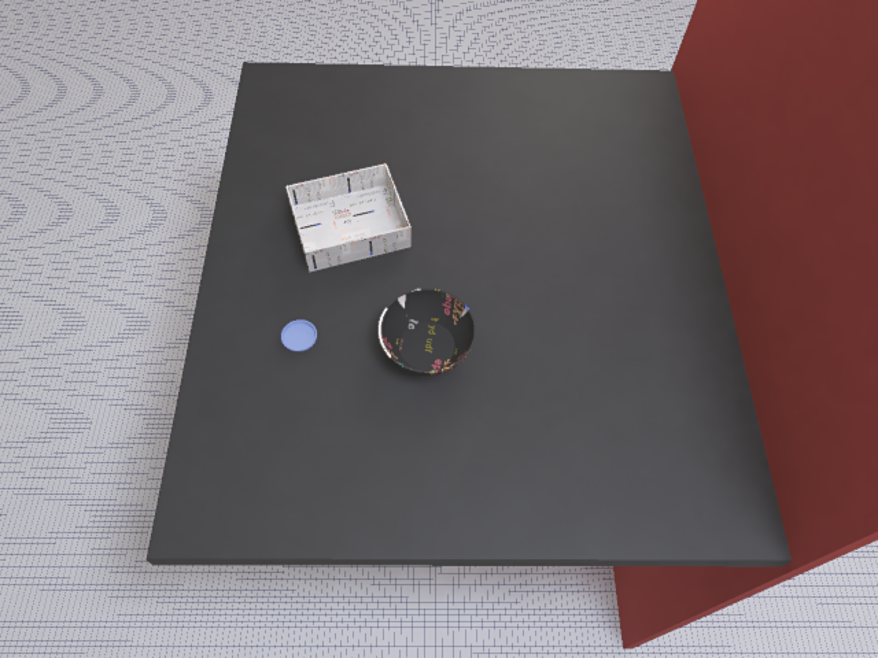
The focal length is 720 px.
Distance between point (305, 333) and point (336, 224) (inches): 7.9
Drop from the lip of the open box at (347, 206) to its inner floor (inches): 1.8
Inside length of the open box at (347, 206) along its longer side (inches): 6.1
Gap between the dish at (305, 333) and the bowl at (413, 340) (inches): 3.8
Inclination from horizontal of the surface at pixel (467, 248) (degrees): 0
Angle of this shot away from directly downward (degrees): 30
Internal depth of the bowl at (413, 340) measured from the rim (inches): 1.9
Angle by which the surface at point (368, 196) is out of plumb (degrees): 88
